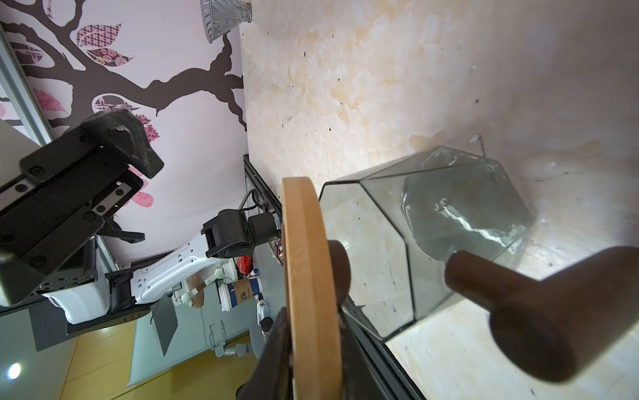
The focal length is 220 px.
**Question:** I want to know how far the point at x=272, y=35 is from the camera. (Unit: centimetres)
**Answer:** 36.6 cm

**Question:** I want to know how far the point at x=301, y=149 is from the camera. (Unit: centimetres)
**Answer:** 36.0 cm

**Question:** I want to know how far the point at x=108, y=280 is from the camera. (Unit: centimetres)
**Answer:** 43.6 cm

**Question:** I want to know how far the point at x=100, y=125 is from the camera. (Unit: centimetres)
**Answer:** 17.3 cm

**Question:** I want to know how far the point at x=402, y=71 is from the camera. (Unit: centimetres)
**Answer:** 17.9 cm

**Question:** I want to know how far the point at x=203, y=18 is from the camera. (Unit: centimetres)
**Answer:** 41.8 cm

